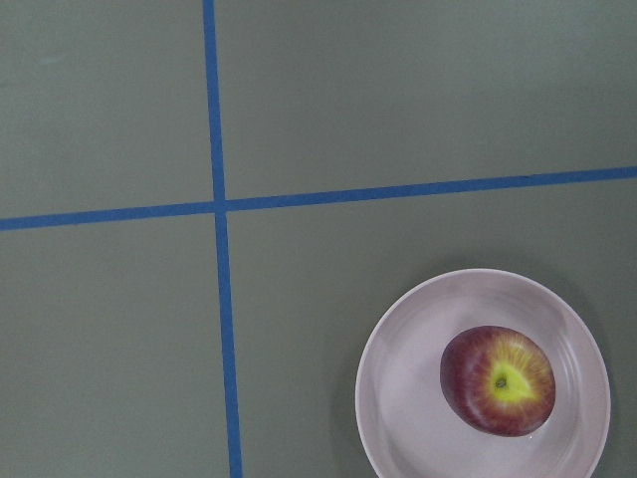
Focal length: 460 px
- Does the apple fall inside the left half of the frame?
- no
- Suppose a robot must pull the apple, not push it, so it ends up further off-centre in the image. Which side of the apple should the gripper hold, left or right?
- right
